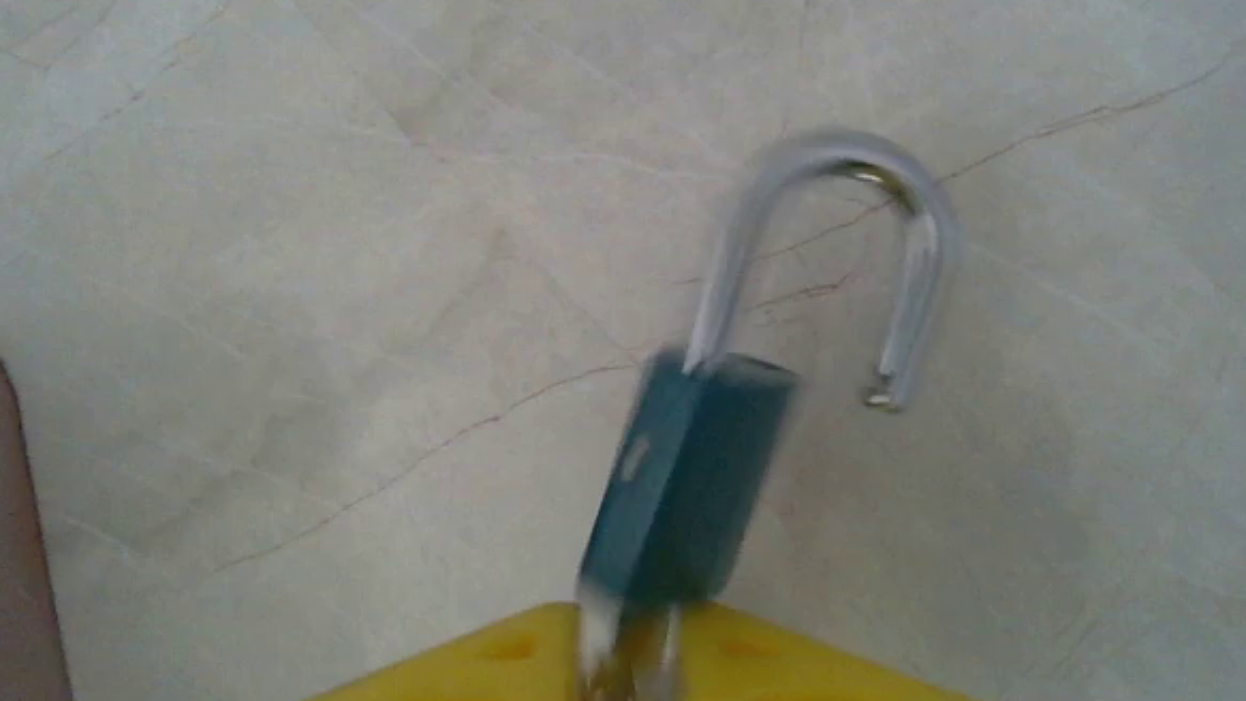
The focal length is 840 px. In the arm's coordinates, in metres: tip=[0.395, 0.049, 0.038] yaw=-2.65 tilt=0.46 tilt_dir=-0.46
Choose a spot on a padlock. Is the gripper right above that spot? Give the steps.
Padlock: at (702, 434)
Going straight down, the gripper lands at: (627, 646)
Offset right in the image: about 0.010 m
Offset up in the image: about 0.024 m
Image right, in the arm's axes = (cos(yaw), sin(yaw)) = (cos(-2.65), sin(-2.65)) = (-0.882, -0.472)
Image up, in the arm's axes = (-sin(yaw), cos(yaw)) = (0.472, -0.882)
Move = offset right * image right + offset up * image up = 0.010 * (-0.882, -0.472) + 0.024 * (0.472, -0.882) = (0.003, -0.026) m
Target = tip + move = (0.395, 0.049) + (0.003, -0.026) = (0.398, 0.023) m
Length of the move = sqrt(0.003^2 + (-0.026)^2) = 0.026 m
Lined up (within 0.02 m)? 0.026 >= 0.02, so no
